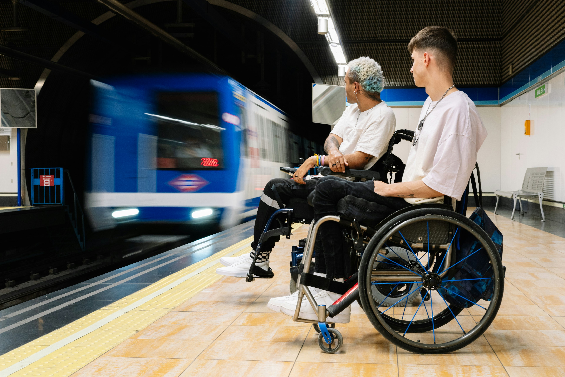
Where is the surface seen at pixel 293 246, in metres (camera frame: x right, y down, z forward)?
(0.07, 0.36, 2.80)

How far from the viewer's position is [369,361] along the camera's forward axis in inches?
76.6

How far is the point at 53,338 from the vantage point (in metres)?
2.34

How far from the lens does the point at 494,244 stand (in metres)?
1.88

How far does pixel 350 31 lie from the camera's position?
10.7 meters

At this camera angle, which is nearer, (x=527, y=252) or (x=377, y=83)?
(x=377, y=83)

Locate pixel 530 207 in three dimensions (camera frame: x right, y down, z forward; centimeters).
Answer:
(498, 38, 914)

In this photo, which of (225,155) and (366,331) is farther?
(225,155)

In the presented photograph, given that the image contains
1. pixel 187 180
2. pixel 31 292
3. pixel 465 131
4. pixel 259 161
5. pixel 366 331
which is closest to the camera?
pixel 465 131

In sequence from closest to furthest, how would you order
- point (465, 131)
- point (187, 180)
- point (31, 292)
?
point (465, 131)
point (31, 292)
point (187, 180)

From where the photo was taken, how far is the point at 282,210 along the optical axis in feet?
8.79

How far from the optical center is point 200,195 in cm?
688

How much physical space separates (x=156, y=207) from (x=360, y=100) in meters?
4.92

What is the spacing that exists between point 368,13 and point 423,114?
9244 mm

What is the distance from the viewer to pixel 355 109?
9.05ft

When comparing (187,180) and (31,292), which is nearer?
(31,292)

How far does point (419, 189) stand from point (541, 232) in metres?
5.44

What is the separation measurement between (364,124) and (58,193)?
10.1 m

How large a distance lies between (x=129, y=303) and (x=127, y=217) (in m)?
4.01

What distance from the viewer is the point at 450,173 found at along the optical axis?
6.23 feet

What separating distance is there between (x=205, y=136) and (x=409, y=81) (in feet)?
22.1

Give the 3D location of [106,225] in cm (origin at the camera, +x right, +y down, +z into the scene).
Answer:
(-280, 59, 723)

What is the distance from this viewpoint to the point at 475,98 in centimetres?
1181
